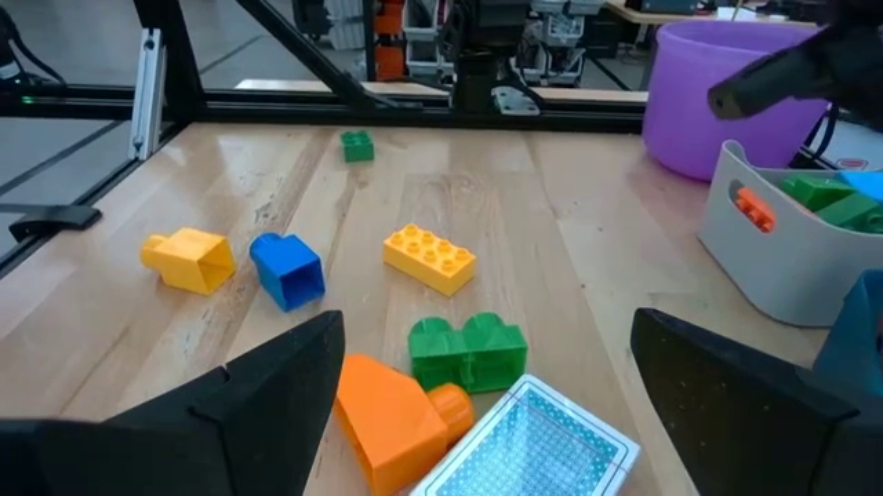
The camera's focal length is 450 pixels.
gripper-closest of the yellow brick near x=433, y=261 and the green brick near x=473, y=357: The green brick
L/R of the blue brick near x=286, y=261 w.r.t. gripper: Left
